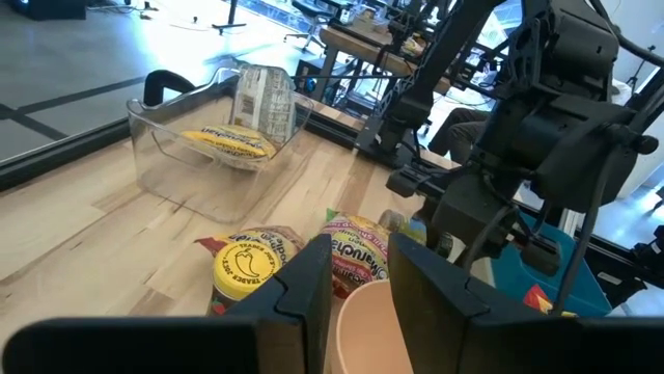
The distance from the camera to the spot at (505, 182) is 12.3 in.
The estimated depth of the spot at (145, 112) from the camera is 15.3 in.
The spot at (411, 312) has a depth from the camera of 3.3 in.
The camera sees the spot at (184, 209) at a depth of 16.5 in.
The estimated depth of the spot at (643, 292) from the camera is 27.6 in.
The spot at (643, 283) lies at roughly 26.6 in from the camera.
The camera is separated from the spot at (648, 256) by 26.7 in.
